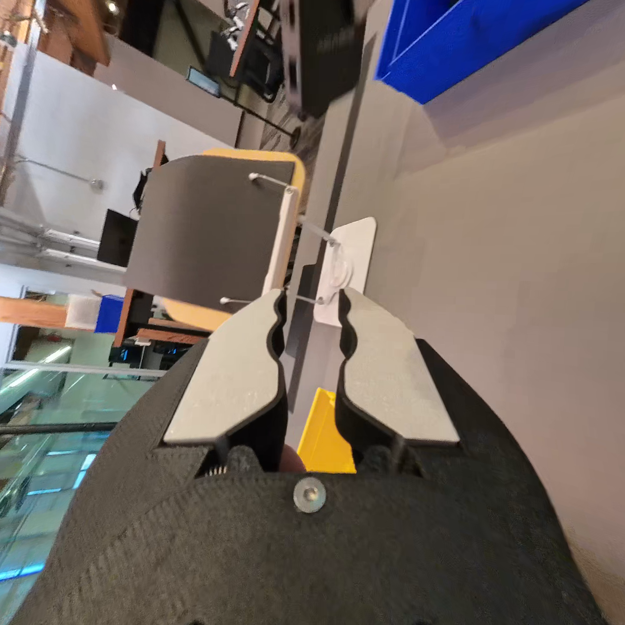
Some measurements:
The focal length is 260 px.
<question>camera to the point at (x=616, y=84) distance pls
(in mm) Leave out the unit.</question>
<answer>246</answer>
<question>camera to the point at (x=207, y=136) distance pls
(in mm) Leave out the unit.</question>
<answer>4266</answer>
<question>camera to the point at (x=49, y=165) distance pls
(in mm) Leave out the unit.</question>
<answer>3452</answer>
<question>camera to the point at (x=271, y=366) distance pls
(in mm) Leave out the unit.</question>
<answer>82</answer>
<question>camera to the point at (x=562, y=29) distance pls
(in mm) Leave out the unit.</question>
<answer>292</answer>
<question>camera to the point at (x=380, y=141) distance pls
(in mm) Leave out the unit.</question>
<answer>544</answer>
